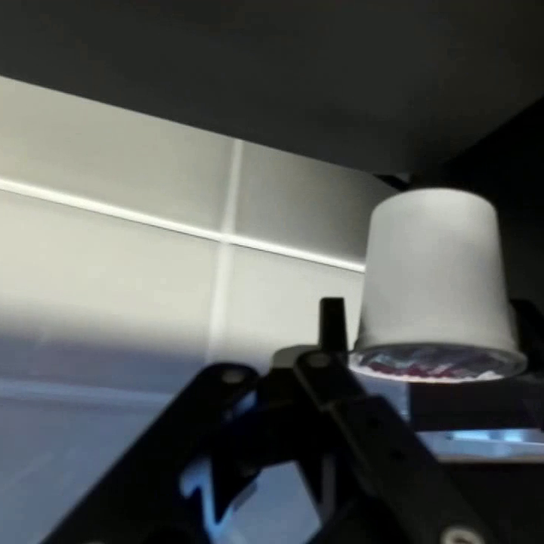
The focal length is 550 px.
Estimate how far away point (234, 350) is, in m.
0.34
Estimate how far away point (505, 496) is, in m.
0.09
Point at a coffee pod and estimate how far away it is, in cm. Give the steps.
Pixel: (437, 264)
Edges: (438, 188), (438, 383)
Size in pixels = 383 - 188 = 195 px
Actual size ≈ 5.8 cm
Distance = focal length · actual size / size in pixels = 550 · 5.8 / 195 = 16.4 cm
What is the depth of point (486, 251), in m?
0.16
